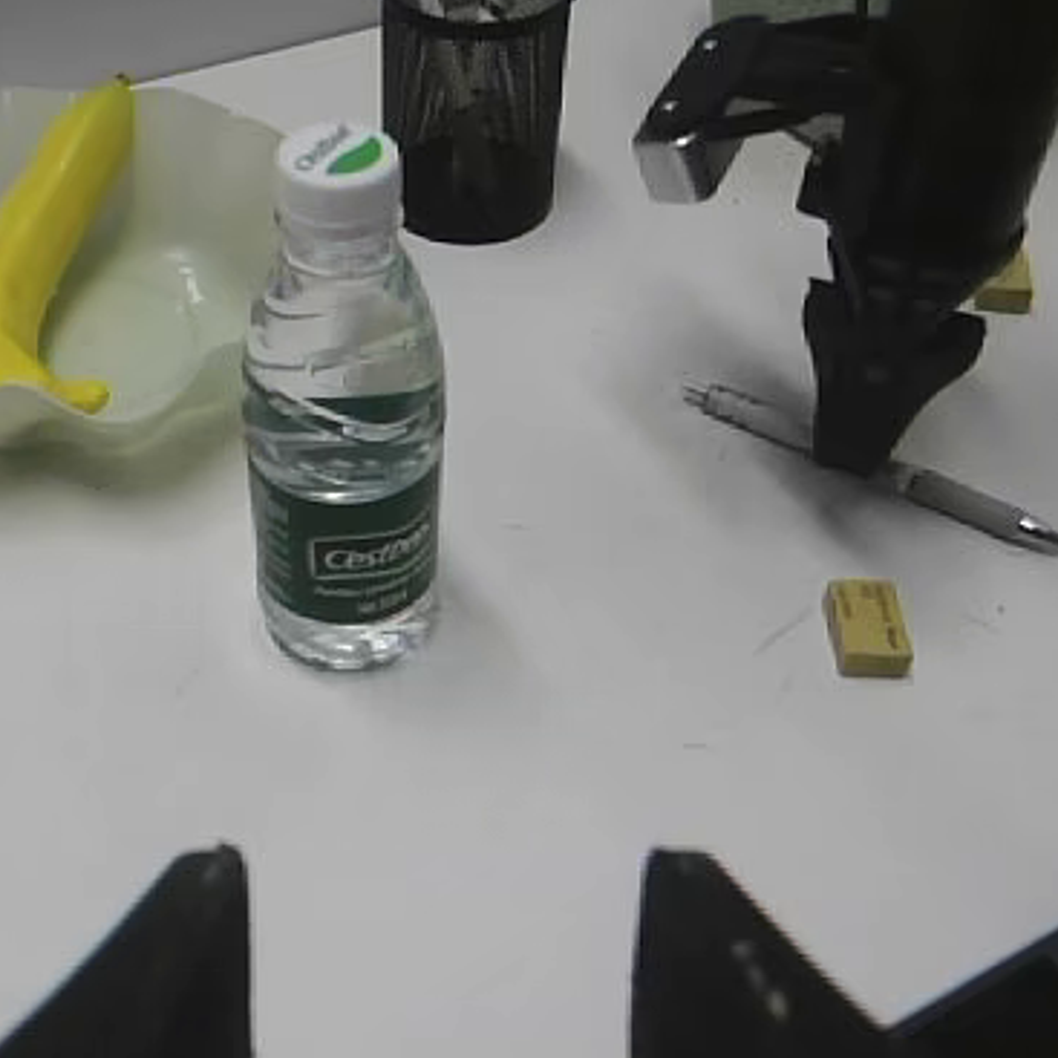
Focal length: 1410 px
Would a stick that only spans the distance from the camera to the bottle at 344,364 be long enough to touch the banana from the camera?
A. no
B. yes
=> A
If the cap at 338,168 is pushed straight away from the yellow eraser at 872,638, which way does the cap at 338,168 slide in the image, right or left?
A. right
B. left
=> B
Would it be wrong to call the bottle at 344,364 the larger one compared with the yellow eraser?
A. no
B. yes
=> A
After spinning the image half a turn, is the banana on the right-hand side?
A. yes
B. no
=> A
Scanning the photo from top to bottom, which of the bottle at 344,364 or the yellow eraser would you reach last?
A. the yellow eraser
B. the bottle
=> A
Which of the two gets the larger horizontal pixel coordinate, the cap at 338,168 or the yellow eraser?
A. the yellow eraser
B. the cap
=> A
